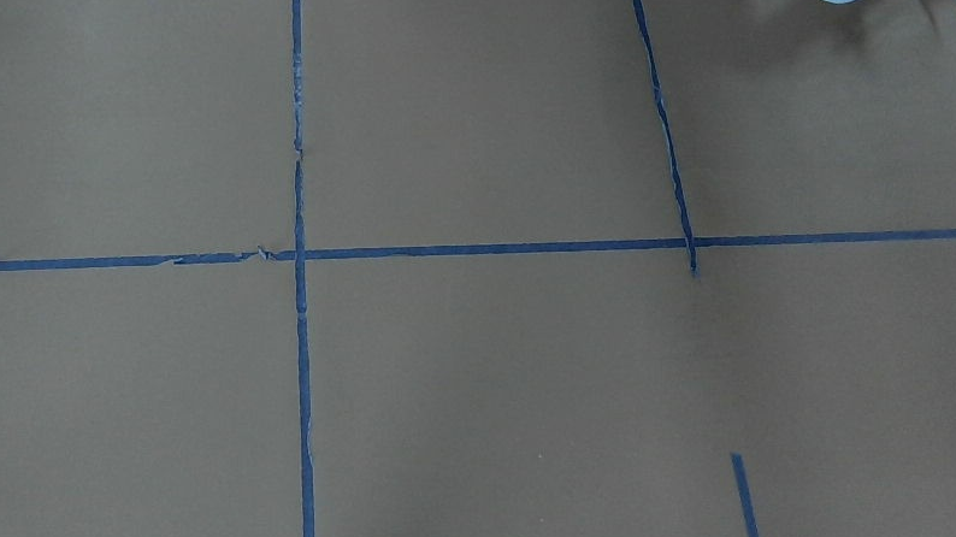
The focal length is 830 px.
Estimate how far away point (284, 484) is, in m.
0.746
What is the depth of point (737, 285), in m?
0.842
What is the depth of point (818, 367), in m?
0.812
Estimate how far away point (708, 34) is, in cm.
96.5
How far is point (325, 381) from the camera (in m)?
0.783
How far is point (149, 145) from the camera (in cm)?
87.7
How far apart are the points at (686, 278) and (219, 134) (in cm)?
50.5
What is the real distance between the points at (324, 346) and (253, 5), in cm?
39.9
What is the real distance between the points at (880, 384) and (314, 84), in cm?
64.0
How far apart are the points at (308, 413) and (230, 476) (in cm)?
8.8
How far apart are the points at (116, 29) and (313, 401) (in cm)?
46.2
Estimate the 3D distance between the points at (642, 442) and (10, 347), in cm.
60.0
